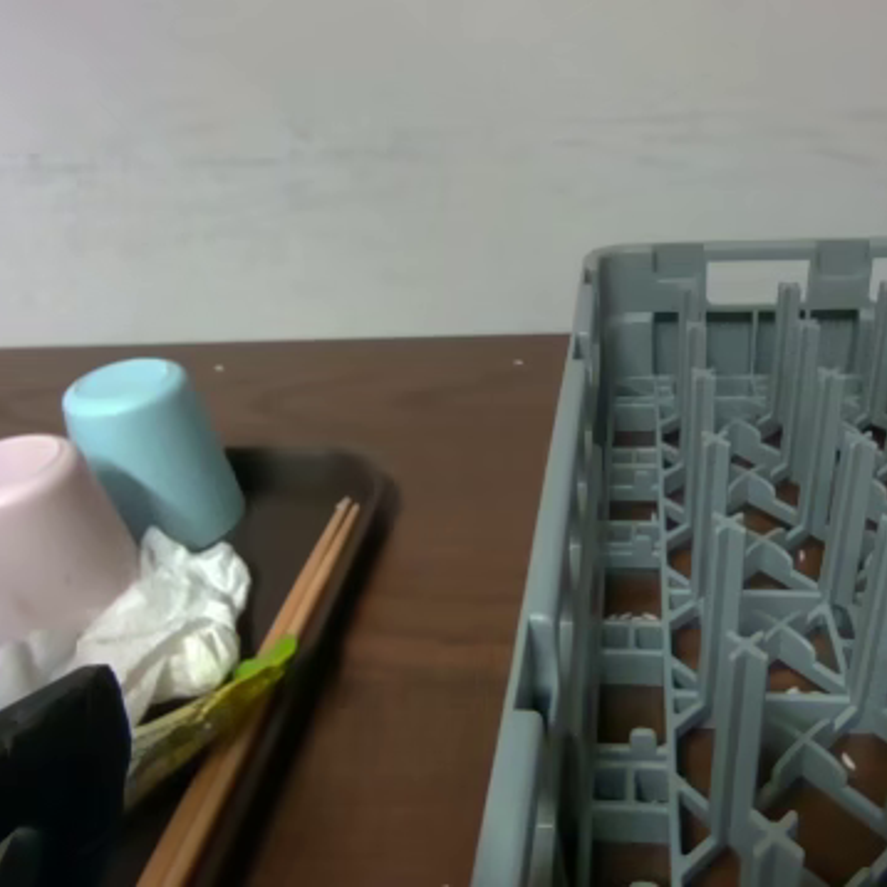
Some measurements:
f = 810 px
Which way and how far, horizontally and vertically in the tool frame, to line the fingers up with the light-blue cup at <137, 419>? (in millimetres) 189 to the left, 74 down
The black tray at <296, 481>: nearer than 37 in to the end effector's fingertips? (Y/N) Y
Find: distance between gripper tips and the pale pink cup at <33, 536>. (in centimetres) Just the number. 29
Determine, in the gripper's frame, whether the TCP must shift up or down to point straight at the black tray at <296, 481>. down
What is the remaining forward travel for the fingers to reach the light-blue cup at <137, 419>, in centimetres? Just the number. 26
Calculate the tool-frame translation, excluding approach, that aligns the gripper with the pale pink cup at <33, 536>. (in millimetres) 198 to the left, 91 down
